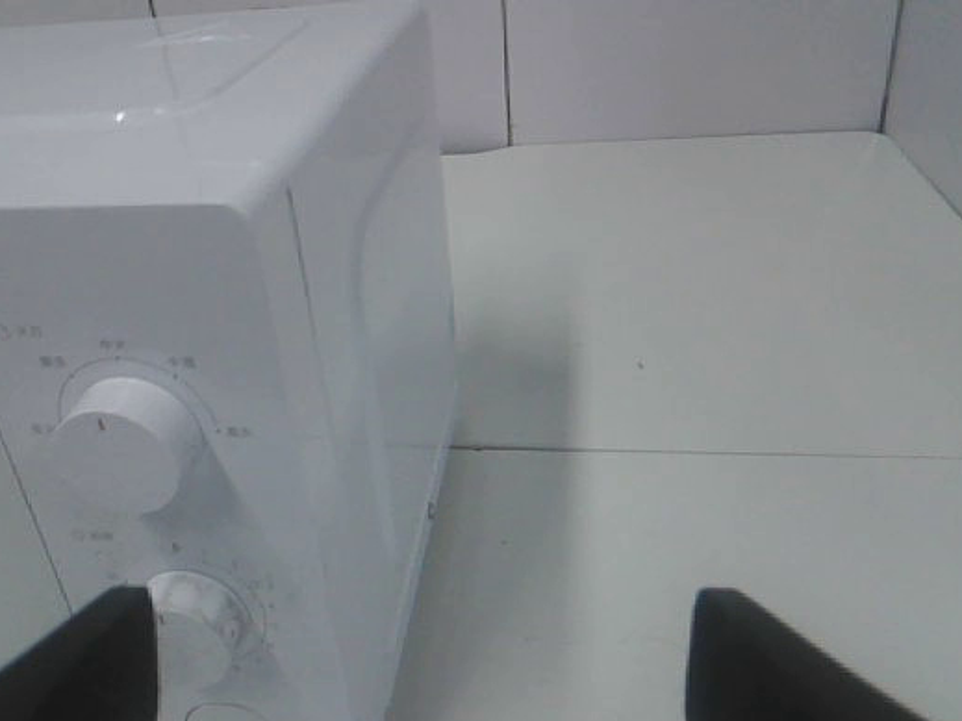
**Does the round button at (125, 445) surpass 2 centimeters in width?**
Yes

